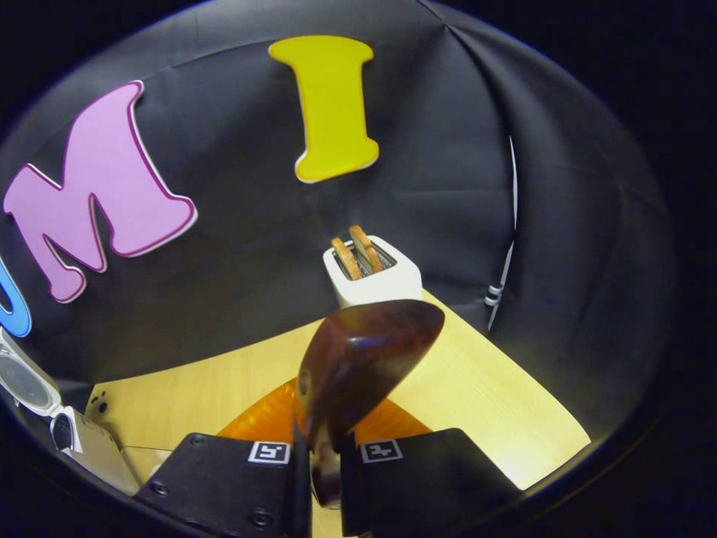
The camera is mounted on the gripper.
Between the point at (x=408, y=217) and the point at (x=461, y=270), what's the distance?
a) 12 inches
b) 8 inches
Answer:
b) 8 inches
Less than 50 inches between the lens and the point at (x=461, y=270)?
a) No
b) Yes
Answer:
b) Yes
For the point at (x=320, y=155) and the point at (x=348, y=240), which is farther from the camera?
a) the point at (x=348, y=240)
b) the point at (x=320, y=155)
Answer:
a) the point at (x=348, y=240)
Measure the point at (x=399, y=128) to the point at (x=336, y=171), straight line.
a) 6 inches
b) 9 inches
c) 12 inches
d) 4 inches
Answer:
a) 6 inches
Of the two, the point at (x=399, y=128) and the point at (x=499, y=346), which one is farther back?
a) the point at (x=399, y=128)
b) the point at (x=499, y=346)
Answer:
b) the point at (x=499, y=346)
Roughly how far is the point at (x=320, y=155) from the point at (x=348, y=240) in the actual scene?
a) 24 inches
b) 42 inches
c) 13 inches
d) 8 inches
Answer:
d) 8 inches
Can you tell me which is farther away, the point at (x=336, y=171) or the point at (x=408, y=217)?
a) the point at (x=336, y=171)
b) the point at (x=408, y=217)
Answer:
b) the point at (x=408, y=217)
